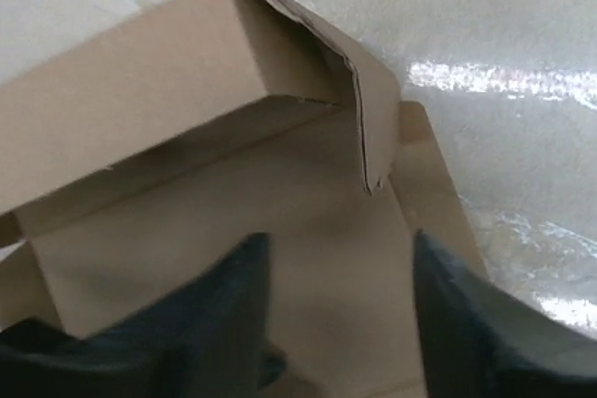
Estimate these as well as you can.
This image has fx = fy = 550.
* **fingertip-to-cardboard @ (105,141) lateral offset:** Left by 5.1 centimetres
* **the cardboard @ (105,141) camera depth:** 12.1 centimetres
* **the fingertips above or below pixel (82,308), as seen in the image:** Above
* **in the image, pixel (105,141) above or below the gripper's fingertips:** Above
